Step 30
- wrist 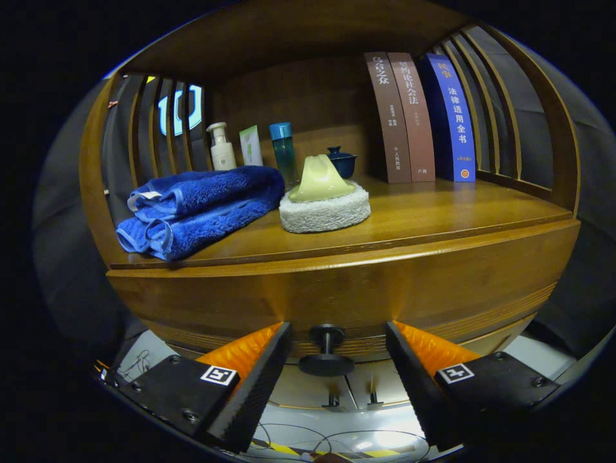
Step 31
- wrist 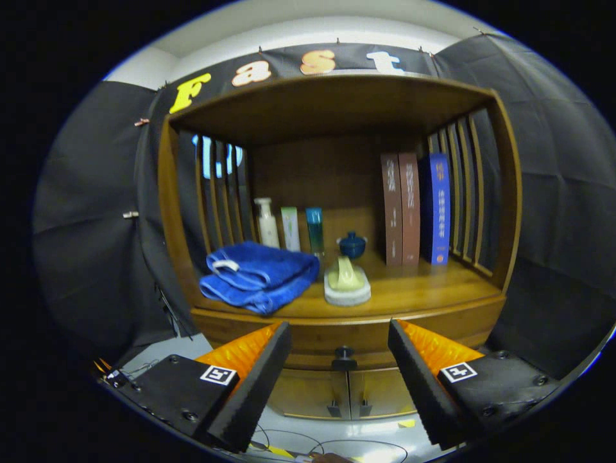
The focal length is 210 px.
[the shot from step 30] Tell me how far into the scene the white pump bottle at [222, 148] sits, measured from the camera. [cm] 34.7
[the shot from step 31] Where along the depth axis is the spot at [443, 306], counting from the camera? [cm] 23.7
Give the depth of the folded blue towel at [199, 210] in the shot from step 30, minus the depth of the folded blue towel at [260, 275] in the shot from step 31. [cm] -15.0
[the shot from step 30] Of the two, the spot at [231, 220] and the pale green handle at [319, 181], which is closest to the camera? pale green handle at [319, 181]
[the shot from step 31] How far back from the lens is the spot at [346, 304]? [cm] 28.7
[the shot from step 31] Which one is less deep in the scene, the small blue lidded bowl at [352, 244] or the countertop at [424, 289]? countertop
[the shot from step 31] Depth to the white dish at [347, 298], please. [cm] 28.5
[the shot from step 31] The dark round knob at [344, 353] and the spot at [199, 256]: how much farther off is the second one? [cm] 83.7
